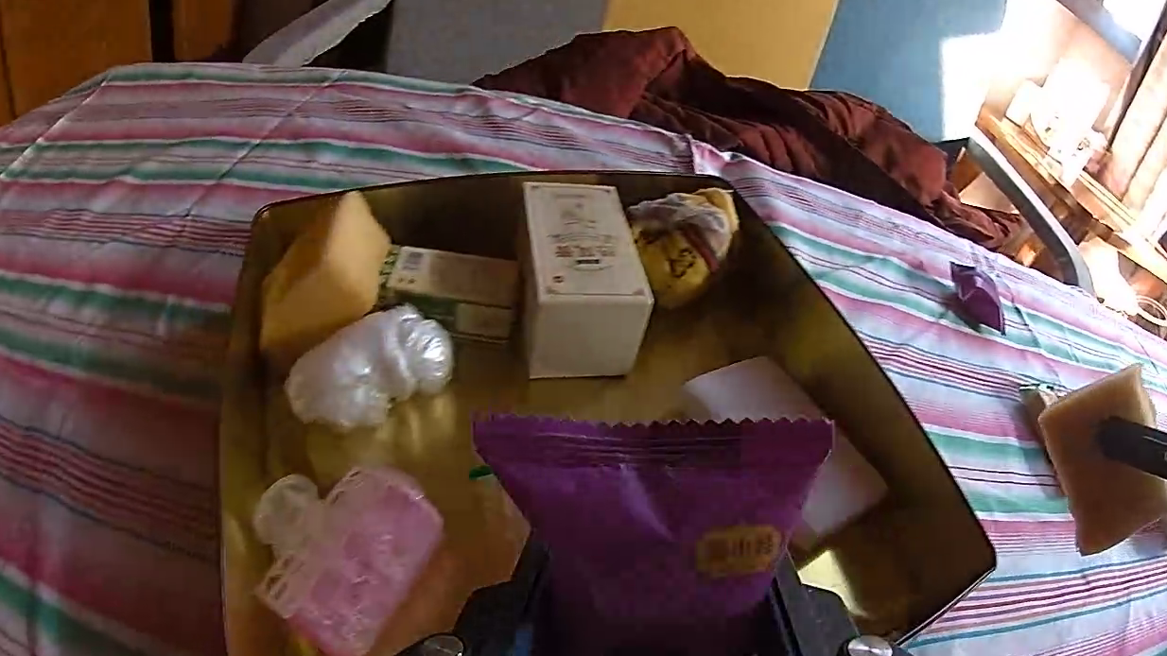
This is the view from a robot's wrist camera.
the white carton width estimate:
5.5cm.
farther object (the crumpled white plastic wad | the gold tray):
The gold tray.
nearest to cam (the white carton|the purple snack packet):
The purple snack packet.
